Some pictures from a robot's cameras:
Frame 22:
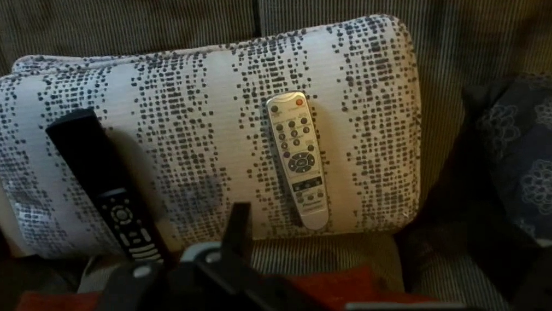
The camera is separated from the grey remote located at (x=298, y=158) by 45.0 cm.
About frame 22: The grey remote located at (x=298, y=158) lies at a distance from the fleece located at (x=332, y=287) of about 14.9 cm.
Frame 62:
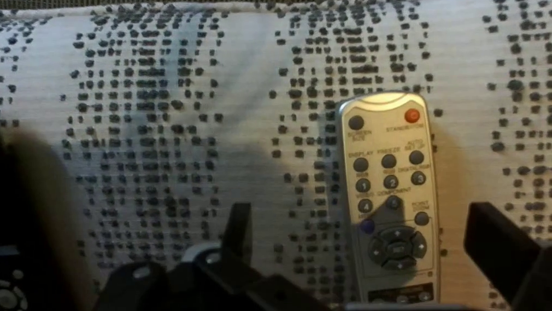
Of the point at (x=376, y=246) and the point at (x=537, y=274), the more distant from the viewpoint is the point at (x=376, y=246).
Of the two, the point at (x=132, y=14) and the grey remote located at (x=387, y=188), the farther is the point at (x=132, y=14).
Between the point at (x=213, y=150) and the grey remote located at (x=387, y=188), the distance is 9.5 cm.
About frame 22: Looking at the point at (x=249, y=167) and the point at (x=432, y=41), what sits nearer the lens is the point at (x=249, y=167).
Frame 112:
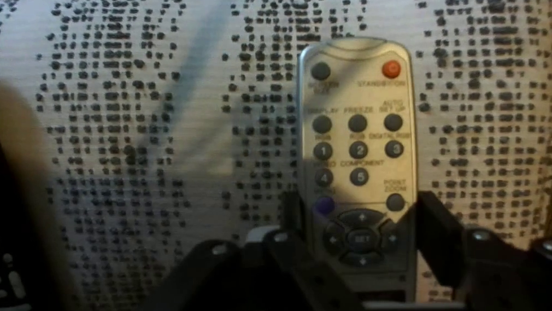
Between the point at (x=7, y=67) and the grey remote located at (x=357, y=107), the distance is 23.6 cm.
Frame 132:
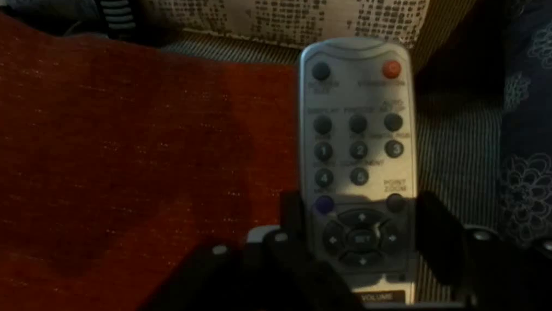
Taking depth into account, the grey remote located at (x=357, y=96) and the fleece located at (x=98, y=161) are 28.6 cm apart.
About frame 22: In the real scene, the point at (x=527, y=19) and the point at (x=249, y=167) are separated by 44.3 cm, point to point.
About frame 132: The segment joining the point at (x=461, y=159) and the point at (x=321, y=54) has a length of 44.5 cm.
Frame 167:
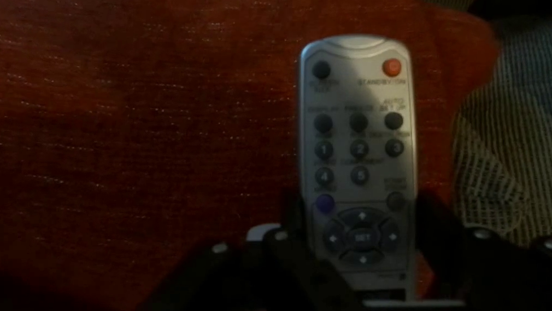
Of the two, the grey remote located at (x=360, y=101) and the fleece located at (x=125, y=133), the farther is the fleece.
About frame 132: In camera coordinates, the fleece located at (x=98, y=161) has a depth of 36.6 cm.
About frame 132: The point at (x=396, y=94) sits 15.5 cm from the camera.
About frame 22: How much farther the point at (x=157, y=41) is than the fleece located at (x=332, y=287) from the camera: 19.0 cm.
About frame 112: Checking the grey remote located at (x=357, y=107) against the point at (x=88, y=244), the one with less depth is the grey remote located at (x=357, y=107).
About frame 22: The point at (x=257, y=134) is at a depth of 46.2 cm.
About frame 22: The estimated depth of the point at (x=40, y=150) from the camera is 49.8 cm.
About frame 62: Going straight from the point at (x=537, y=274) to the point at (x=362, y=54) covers 15.5 cm.
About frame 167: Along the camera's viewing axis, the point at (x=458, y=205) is 26.5 cm out.
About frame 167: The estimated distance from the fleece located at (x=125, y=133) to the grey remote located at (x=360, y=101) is 19.1 cm.
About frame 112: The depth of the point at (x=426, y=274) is 25.1 cm.
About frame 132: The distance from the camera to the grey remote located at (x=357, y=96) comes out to 15.5 cm.
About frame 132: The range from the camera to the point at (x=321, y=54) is 15.7 cm.
